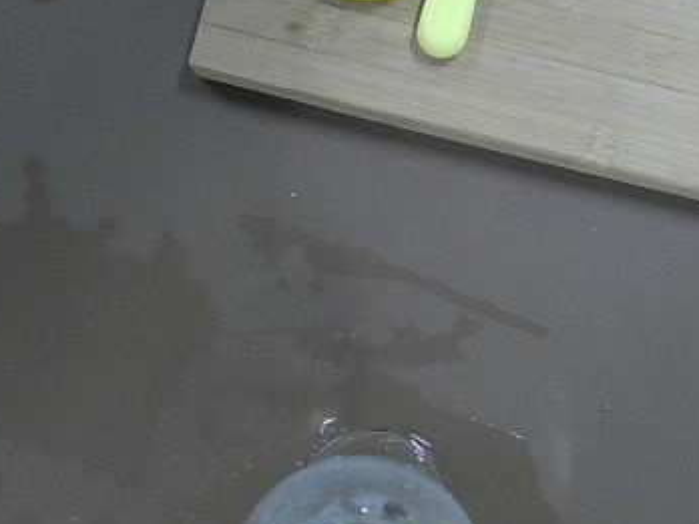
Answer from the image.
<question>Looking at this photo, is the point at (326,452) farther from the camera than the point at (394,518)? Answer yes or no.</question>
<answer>Yes</answer>
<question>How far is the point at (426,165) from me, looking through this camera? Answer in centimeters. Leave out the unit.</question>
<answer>42.4</answer>
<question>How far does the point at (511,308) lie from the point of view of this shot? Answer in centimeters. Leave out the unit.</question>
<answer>41.5</answer>
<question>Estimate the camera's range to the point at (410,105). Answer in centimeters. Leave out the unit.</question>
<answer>41.0</answer>
